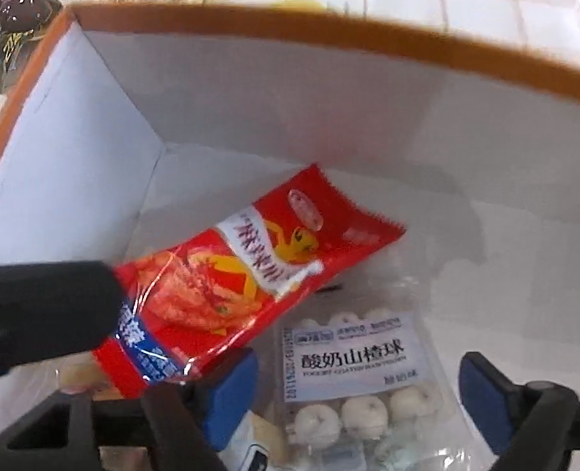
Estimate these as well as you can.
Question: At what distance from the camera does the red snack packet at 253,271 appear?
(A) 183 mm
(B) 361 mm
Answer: A

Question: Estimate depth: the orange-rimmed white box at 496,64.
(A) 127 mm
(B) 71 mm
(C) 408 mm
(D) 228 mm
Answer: A

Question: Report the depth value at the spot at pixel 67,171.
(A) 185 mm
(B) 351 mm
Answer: A

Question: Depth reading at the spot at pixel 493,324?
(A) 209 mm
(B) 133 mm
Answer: A

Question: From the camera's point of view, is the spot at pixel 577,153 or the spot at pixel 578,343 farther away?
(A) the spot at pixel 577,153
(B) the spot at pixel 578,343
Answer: B

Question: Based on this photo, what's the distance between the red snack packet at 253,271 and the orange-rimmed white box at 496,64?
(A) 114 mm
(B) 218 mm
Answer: A

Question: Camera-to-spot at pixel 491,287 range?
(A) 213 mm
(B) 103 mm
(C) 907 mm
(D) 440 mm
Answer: A

